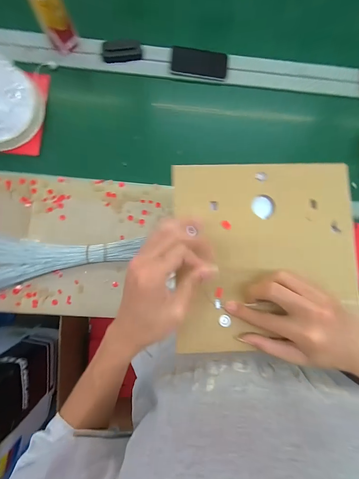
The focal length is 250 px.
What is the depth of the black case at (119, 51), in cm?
66.2
